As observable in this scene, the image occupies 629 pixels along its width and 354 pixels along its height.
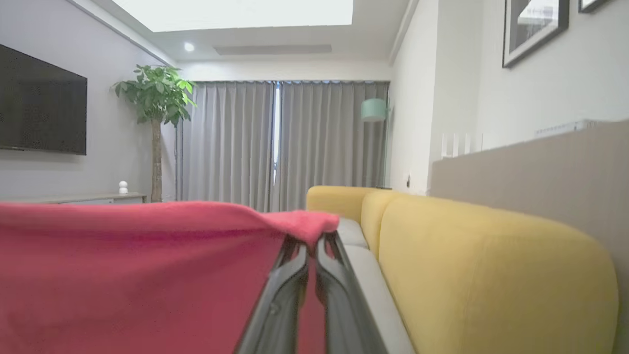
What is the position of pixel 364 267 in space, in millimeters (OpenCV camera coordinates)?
(221, 402, 1198)

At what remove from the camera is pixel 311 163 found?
380.0 centimetres

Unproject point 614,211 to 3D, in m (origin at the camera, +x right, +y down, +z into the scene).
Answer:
(0.600, 0.067, 0.530)

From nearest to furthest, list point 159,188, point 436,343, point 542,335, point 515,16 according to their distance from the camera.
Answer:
point 542,335 < point 436,343 < point 515,16 < point 159,188

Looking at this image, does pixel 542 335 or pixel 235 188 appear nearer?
pixel 542 335

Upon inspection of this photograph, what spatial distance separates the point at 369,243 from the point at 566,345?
140.3 cm

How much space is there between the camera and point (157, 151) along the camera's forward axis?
3.300m

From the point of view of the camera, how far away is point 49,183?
2.183 meters

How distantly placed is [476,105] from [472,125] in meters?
0.126

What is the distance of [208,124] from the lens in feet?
13.035

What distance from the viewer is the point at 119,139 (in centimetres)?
295.5

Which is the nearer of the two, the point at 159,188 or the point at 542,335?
the point at 542,335

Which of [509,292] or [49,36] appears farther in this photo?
[49,36]

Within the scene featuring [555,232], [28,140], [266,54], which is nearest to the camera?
[555,232]

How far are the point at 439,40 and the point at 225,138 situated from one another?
9.763 feet

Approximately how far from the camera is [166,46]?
3648 mm

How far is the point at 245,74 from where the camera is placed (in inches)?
153.54

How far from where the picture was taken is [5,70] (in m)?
1.812

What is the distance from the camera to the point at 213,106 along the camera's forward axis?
3.974m

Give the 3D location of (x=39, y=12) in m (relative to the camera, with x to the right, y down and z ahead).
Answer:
(-2.178, -1.312, 2.135)

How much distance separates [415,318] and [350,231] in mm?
1352

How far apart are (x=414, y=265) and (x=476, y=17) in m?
1.729

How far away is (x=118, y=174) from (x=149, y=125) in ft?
2.615
